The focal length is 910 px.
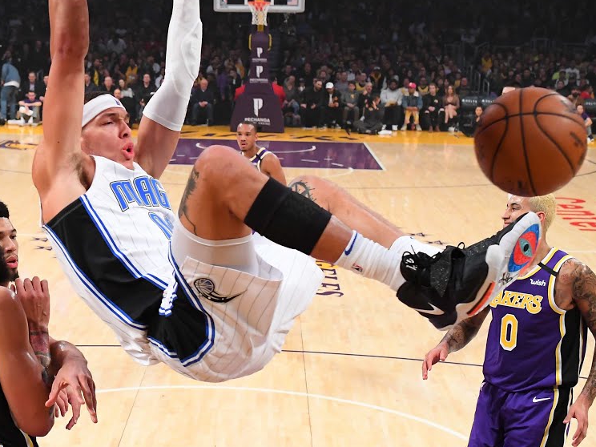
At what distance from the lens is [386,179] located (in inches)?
557

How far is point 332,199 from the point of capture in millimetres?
3406

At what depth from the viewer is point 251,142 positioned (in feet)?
24.0

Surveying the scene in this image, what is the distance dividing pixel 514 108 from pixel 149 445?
11.0ft

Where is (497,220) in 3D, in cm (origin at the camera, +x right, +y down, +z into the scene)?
(251, -4, 1154)

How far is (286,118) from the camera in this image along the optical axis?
21506mm

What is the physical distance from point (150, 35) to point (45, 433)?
21.9 metres

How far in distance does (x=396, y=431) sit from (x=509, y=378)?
1.67 metres

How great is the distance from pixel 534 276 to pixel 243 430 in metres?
2.32

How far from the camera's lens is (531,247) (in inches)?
121

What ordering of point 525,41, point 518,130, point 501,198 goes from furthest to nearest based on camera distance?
point 525,41, point 501,198, point 518,130

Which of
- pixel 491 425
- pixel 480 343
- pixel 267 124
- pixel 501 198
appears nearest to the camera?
pixel 491 425

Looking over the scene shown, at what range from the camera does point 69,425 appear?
10.2 feet

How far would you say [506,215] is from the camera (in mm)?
4324

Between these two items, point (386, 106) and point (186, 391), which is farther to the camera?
point (386, 106)

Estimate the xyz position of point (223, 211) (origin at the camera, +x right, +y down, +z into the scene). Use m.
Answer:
(-0.26, -0.04, 3.14)

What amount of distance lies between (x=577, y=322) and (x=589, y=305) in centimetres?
11

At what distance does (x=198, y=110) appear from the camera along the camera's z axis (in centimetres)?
2101

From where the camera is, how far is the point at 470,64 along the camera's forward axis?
2377cm

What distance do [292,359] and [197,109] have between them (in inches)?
579

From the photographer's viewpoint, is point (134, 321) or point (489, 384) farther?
point (489, 384)

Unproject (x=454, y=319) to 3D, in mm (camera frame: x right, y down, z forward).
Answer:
(540, 330, 3150)

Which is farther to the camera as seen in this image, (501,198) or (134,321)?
(501,198)
